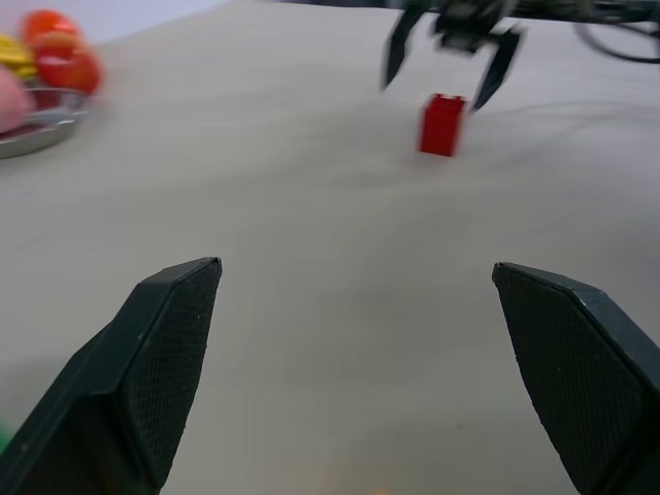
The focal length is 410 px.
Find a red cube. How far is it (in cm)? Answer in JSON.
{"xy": [442, 125], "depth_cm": 32.9}
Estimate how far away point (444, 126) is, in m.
0.329
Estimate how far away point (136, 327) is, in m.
0.064
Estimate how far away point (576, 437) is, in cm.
6.9
